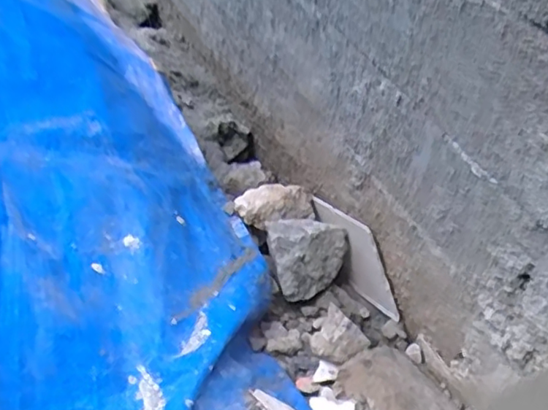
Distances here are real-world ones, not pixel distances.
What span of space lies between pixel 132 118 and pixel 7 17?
29.5 cm

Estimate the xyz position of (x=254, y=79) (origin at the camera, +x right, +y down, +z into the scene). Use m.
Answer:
(-0.043, -0.280, 1.271)

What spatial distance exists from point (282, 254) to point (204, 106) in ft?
1.811

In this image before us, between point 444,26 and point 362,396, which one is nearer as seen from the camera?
point 444,26

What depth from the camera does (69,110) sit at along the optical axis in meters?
1.055

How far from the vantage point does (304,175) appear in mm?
1241

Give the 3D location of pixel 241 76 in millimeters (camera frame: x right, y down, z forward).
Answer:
(-75, -299, 1326)

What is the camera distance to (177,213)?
3.580 ft

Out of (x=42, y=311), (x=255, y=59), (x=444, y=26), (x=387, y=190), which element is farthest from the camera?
(x=255, y=59)

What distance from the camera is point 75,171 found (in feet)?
3.271

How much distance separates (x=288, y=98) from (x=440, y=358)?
0.576 m

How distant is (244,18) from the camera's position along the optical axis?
1.178m

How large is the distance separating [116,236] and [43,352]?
0.789 feet

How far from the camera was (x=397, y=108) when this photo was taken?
0.825m

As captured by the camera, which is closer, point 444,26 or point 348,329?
point 444,26

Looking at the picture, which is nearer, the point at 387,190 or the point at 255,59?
the point at 387,190

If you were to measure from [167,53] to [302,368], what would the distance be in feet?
2.950

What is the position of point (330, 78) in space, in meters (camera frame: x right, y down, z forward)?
(0.096, -0.215, 0.968)

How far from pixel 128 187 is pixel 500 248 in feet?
2.128

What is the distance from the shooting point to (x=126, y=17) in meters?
1.685

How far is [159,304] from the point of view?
0.959 meters

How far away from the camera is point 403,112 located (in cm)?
81.7

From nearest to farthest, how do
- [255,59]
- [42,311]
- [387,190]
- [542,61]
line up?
[542,61] → [42,311] → [387,190] → [255,59]
